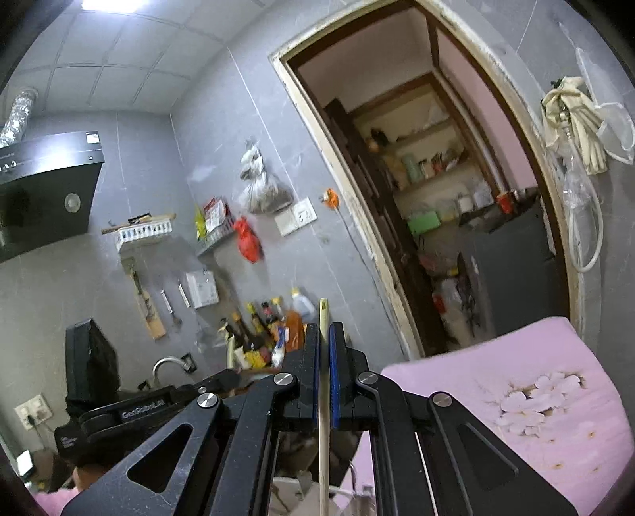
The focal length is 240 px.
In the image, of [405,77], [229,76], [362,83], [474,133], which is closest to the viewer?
[229,76]

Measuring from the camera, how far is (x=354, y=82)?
5.510 feet

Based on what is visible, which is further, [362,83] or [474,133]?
[362,83]

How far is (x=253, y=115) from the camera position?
87.6cm

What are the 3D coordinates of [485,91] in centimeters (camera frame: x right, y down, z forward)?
(92.2, -97.8, 83.7)

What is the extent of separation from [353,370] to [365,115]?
7.366ft

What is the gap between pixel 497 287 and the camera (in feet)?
3.090

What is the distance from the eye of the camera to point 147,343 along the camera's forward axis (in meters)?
0.750

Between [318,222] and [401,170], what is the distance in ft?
4.404

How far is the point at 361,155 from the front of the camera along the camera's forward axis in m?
1.523

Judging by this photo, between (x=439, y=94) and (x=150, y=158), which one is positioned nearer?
(x=150, y=158)

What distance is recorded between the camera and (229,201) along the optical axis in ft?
3.436

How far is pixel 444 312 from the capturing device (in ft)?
5.133

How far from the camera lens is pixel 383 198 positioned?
1.538 m

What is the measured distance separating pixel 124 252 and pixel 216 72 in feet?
3.340

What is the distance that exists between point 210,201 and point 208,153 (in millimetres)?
253

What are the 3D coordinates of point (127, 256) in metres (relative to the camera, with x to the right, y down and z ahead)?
(-0.798, -0.049, 0.789)

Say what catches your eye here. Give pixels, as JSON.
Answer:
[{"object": "pink table", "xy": [556, 397]}]
